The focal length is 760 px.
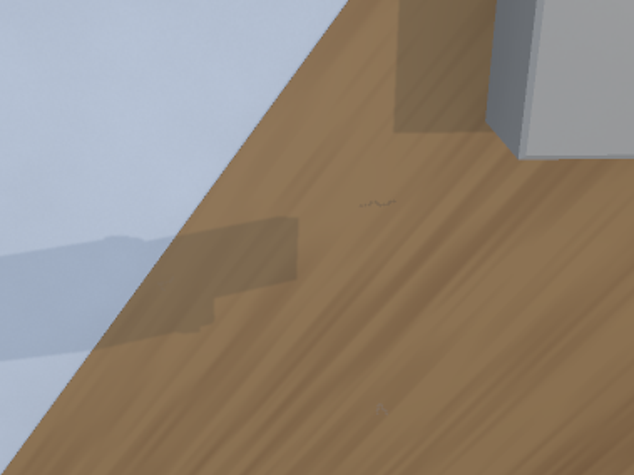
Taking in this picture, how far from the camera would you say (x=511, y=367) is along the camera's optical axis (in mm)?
219

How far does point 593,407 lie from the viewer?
22.5 centimetres

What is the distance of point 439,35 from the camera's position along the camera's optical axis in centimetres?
18.1

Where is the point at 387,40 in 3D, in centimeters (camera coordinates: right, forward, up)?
(1.7, 18.2, 4.7)

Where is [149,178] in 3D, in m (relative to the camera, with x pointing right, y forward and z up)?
(-0.044, 0.195, 0.015)

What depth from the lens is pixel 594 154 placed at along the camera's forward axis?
159 millimetres

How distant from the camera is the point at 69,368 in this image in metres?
0.217

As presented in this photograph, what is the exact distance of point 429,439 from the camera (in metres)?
0.228

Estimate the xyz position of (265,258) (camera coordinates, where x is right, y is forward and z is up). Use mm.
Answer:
(-14, 204, -6)

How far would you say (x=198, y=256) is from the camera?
20.3 cm

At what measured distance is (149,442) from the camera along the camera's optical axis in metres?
0.227

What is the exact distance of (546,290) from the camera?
0.685ft
